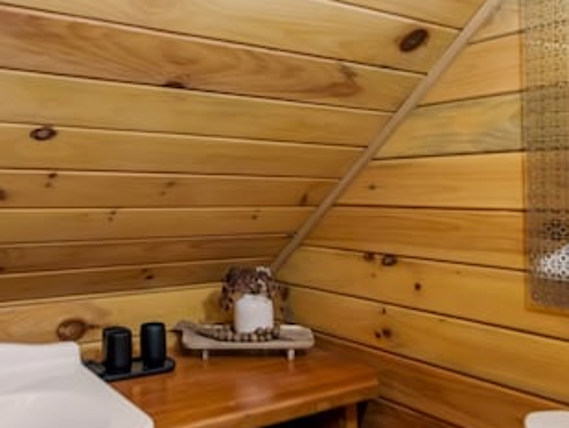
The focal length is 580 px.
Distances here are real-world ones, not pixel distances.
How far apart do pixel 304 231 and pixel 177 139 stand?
657 mm

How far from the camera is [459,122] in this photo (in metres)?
1.36

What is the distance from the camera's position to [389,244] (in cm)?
153

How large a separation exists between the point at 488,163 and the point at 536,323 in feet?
1.11

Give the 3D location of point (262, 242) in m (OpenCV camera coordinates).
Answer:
(-0.08, 0.08, 1.75)

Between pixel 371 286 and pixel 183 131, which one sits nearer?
pixel 183 131

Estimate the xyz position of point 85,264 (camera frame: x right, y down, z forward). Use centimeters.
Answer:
(-52, 13, 143)

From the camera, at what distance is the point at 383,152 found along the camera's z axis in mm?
1534

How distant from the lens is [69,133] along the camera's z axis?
1.06 m

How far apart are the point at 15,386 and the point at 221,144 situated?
0.68 m

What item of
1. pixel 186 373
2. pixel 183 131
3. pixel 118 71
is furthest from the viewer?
pixel 186 373

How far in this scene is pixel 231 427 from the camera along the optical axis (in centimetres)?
119

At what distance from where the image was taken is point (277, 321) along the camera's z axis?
181 cm

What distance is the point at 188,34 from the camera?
3.25 ft

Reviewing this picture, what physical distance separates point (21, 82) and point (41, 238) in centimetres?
47

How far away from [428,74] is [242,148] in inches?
18.1

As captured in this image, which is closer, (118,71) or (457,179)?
(118,71)

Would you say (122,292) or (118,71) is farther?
(122,292)

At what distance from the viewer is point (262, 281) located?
164cm

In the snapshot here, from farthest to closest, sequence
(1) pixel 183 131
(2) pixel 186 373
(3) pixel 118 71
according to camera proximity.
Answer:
(2) pixel 186 373 > (1) pixel 183 131 > (3) pixel 118 71

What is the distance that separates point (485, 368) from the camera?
4.43 ft

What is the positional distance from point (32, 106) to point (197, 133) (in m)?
0.37

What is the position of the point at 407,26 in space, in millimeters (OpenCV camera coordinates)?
(246, -386, 1222)
